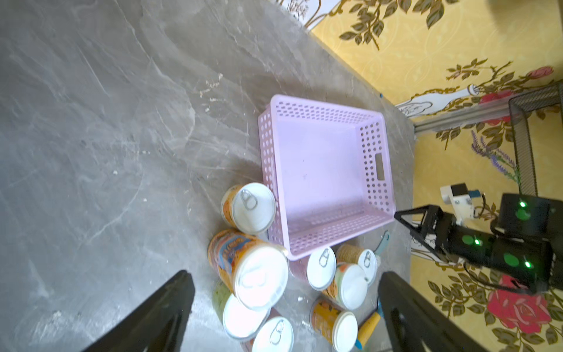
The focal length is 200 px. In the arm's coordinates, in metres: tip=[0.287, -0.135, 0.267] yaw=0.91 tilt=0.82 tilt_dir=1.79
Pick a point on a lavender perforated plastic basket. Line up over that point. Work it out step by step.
Lavender perforated plastic basket: pixel (323, 142)
Going straight down, the gripper lands at: (190, 223)
Gap right in the picture: about 0.295 m
Gap up in the picture: about 0.167 m
Picture right, in the arm's axes = (cos(yaw), sin(yaw)) = (cos(0.91), sin(0.91)) = (0.614, 0.790)
Picture up, in the arm's axes = (-sin(yaw), cos(yaw)) = (-0.790, 0.614)
Move = gap right * picture right + gap up * picture up = 0.295 * (0.614, 0.790) + 0.167 * (-0.790, 0.614) = (0.049, 0.336) m
Goal = tip + move = (0.287, -0.135) + (0.049, 0.336) = (0.336, 0.201) m
Length of the move = sqrt(0.049^2 + 0.336^2) = 0.340 m
Already lined up (within 0.02 m)? 0.340 >= 0.02, so no
